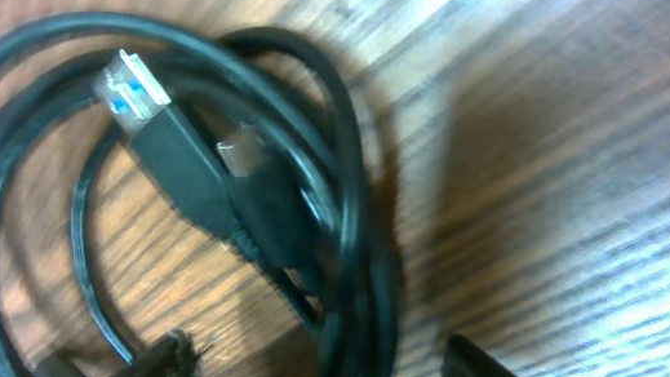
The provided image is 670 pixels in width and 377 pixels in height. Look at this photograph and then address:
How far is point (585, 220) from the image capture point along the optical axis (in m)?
0.087

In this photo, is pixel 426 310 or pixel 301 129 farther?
pixel 426 310

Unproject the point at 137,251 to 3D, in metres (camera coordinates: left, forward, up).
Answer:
(0.063, 0.131, -0.020)

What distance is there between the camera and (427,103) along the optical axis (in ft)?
0.302

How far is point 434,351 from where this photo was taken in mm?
106

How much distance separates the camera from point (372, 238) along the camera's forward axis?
0.089m

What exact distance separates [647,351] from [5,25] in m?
0.191

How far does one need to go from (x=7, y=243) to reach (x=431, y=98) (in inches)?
6.36

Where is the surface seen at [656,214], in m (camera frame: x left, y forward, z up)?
(-0.063, 0.083, -0.005)

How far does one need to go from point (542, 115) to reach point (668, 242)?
35 mm

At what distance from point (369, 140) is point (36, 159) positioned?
0.114 meters

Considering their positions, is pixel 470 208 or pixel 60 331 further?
pixel 60 331

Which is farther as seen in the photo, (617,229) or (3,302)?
(3,302)

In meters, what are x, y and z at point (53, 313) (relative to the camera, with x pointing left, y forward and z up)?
(0.107, 0.154, -0.047)

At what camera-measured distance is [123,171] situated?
125 millimetres

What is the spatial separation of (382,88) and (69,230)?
0.117 meters

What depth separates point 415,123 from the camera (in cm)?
9.4

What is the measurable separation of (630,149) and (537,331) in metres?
0.044

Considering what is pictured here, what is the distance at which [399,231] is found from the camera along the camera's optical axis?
0.101m

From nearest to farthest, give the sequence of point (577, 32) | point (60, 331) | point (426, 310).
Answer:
point (577, 32)
point (426, 310)
point (60, 331)

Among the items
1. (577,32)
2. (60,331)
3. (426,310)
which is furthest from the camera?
(60,331)

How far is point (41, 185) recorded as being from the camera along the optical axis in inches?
5.45

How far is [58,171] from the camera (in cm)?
13.4
